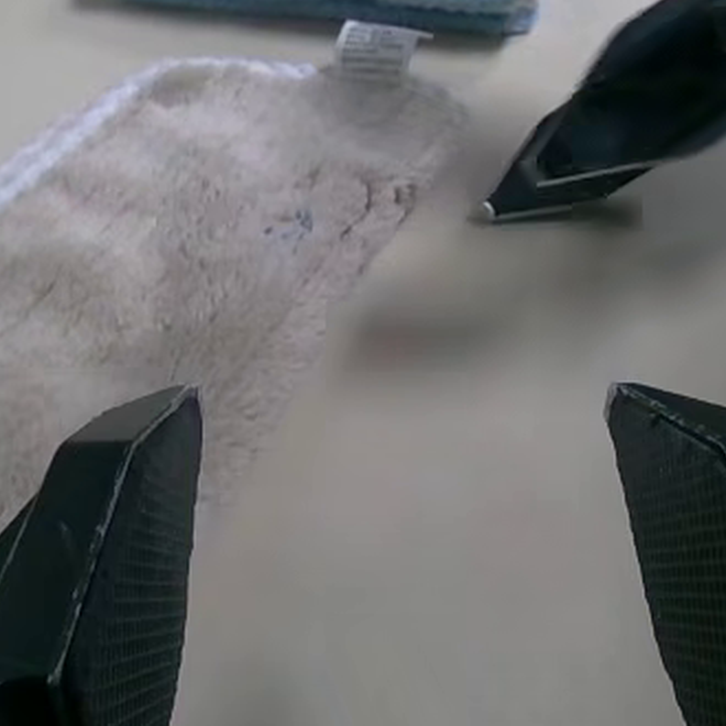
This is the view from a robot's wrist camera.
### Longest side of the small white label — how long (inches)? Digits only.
0.9

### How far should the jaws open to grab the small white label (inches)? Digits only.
0.6

